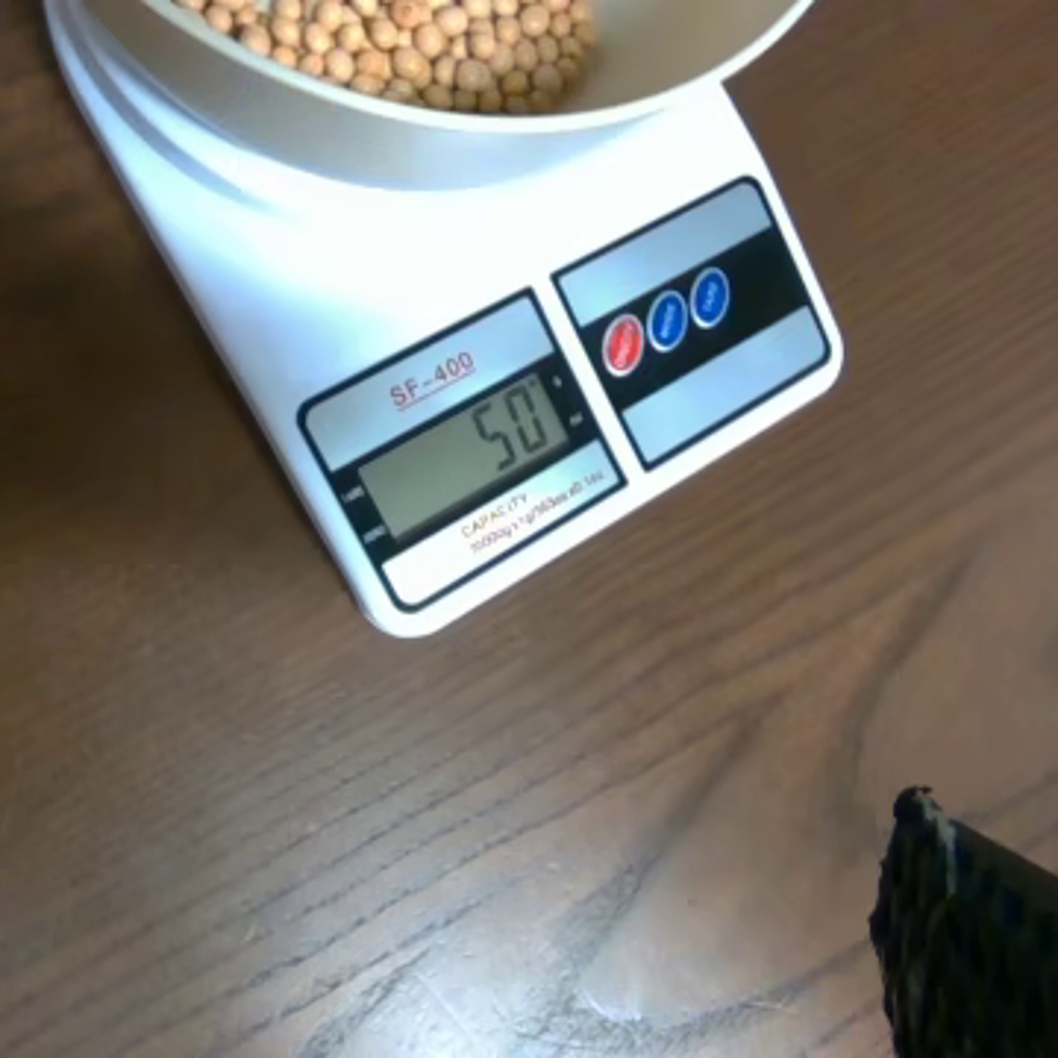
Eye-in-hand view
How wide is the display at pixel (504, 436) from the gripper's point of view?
1.9 cm.
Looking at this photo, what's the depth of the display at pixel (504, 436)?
23.1 cm.
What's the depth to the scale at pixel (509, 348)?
23.2 cm.
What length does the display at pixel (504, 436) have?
5.1 cm.
